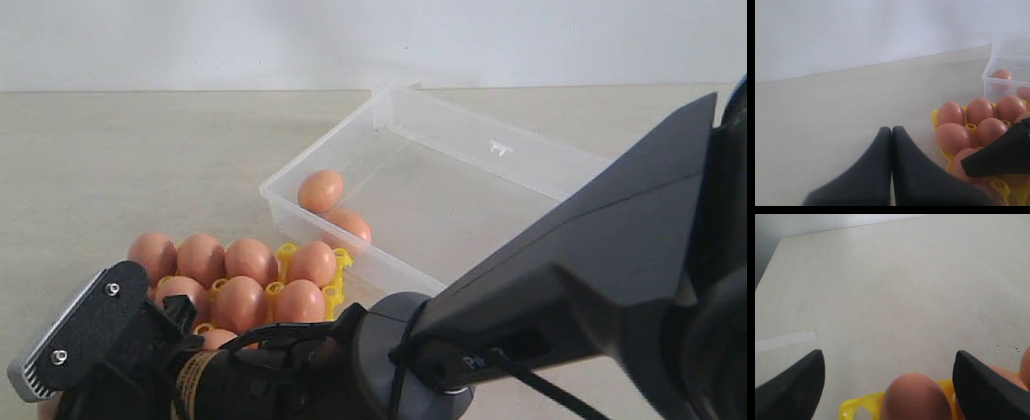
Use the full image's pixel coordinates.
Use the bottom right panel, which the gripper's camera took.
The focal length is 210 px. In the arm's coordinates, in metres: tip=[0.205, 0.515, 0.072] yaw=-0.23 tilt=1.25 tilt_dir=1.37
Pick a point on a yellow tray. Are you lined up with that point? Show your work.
Yellow tray: at (851, 409)
Spot straight below the gripper: (892, 376)
Gap right in the picture ≈ -0.032 m
Gap up in the picture ≈ -0.001 m
Picture right, in the arm's axes = (cos(yaw), sin(yaw)) = (cos(-0.23), sin(-0.23)) = (0.974, -0.228)
Picture up, in the arm's axes = (-sin(yaw), cos(yaw)) = (0.228, 0.974)
Move = gap right × picture right + gap up × picture up = -0.032 × (0.974, -0.228) + (-0.001) × (0.228, 0.974) = (-0.031, 0.006) m
Target = tip + move = (0.205, 0.515) + (-0.031, 0.006) = (0.174, 0.521) m
Length of the move = √((-0.031)² + 0.006²) = 0.032 m
Lined up (within 0.02 m)? 0.032 ≥ 0.02, so no
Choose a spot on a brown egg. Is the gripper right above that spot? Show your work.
Brown egg: at (912, 396)
Spot straight below the gripper: (892, 376)
Gap right in the picture ≈ 0.010 m
Gap up in the picture ≈ -0.017 m
Picture right, in the arm's axes = (cos(yaw), sin(yaw)) = (cos(-0.23), sin(-0.23)) = (0.974, -0.228)
Picture up, in the arm's axes = (-sin(yaw), cos(yaw)) = (0.228, 0.974)
Move = gap right × picture right + gap up × picture up = 0.010 × (0.974, -0.228) + (-0.017) × (0.228, 0.974) = (0.006, -0.019) m
Target = tip + move = (0.205, 0.515) + (0.006, -0.019) = (0.211, 0.496) m
Length of the move = √(0.006² + (-0.019)²) = 0.01992 m
Lined up (within 0.02 m)? 0.01992 < 0.02, so yes
